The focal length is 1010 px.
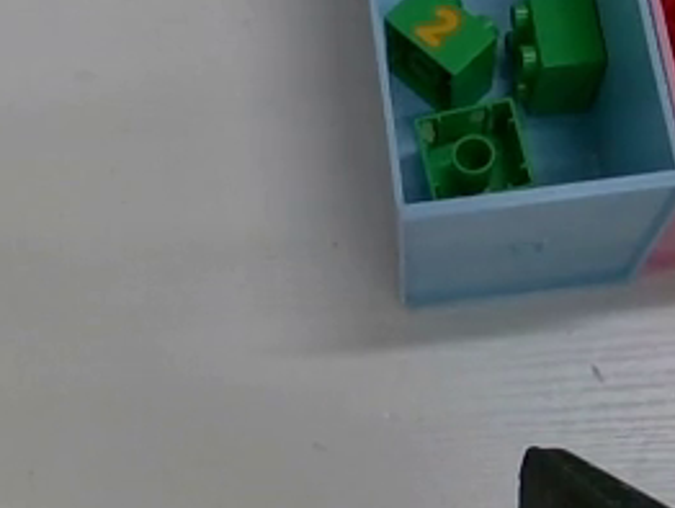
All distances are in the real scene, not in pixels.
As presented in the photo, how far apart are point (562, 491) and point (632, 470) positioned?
0.630 feet

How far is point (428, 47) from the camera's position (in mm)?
327

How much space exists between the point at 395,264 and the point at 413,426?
0.055 m

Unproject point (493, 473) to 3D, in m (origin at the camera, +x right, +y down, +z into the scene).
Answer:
(0.048, 0.068, 0.312)

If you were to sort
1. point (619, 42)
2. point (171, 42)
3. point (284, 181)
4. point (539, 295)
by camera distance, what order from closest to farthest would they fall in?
point (619, 42), point (539, 295), point (284, 181), point (171, 42)

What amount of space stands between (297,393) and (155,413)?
4.7 cm

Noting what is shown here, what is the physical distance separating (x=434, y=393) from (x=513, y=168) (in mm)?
76

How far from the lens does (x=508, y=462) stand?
1.025 ft

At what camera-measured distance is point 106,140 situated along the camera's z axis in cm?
36.5

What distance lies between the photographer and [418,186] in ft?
1.087

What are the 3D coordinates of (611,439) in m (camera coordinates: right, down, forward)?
(0.084, 0.057, 0.313)

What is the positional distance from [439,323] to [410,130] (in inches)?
2.61

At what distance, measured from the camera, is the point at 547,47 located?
12.82 inches

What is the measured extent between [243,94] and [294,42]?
0.089 feet

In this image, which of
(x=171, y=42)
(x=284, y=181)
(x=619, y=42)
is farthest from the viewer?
(x=171, y=42)

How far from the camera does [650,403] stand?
317mm

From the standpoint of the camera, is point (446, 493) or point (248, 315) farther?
point (248, 315)

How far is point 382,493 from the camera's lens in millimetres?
311

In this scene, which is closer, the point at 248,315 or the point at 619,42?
the point at 619,42

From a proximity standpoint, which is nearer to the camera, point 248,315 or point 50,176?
point 248,315

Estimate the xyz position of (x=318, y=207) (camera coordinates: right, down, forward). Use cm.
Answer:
(-0.7, -1.5, 34.9)

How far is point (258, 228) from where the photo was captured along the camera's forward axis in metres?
0.348

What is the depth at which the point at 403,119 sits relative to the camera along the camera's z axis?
34.9 cm
